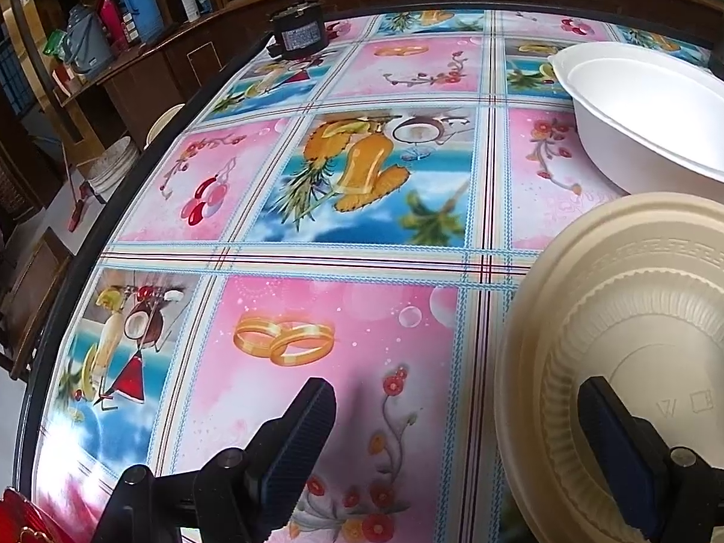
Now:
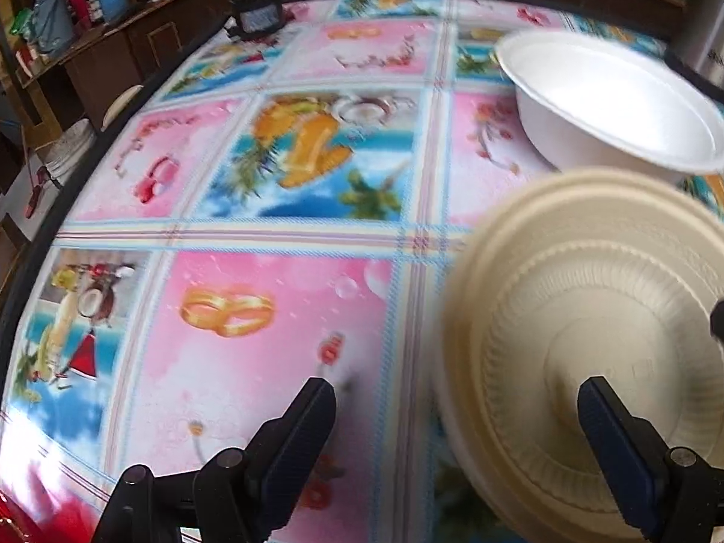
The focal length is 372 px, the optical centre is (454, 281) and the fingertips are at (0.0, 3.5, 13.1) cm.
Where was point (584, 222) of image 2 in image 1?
[649, 246]
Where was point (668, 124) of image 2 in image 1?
out of view
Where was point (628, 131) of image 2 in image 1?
[689, 148]
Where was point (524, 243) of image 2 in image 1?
[590, 269]
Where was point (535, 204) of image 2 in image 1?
[604, 229]
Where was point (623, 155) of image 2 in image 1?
[684, 172]
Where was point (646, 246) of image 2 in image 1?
[706, 270]
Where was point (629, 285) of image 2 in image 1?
[689, 311]
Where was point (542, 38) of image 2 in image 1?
[598, 53]
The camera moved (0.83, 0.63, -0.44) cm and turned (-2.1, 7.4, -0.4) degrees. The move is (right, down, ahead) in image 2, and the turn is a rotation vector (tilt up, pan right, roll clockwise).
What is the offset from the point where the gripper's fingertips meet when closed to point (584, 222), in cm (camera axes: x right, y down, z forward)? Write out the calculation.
In image 1: (649, 246)
Lens distortion: noticeable, but triangulation still works here
With the camera's turn undone = (649, 246) rotated by (2.1, -7.4, 0.4) degrees = (592, 236)
Shift in y = 236 − 222 = 14 px
Pixels from centre = 236 − 281 = -45 px
Depth = (focal length × move down − pixels from centre × move ahead) ÷ shift = (372 × 0.63 − (-45) × (-0.44)) ÷ 14 = (234.36 − 19.8) ÷ 14 = 214.56 ÷ 14 = 15.3 cm
Right of the camera ≈ 5.6 cm
Down from the camera ≈ -2.6 cm
From the fingertips = (right, down, depth) − fingertips = (5.6, -2.6, 15.3) − (0.0, 3.5, 13.1) = (5.6, -6.1, 2.2) cm
Is that point where the fingertips would close? no
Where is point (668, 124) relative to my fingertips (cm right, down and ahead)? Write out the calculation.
In image 1: out of view, so can't triangulate
Depth ≈ 21.0 cm
Right of the camera ≈ 14.8 cm
Down from the camera ≈ -10.9 cm
From the fingertips = (right, down, depth) − fingertips = (14.8, -10.9, 21.0) − (0.0, 3.5, 13.1) = (14.8, -14.4, 7.9) cm
Is that point where the fingertips would close? no
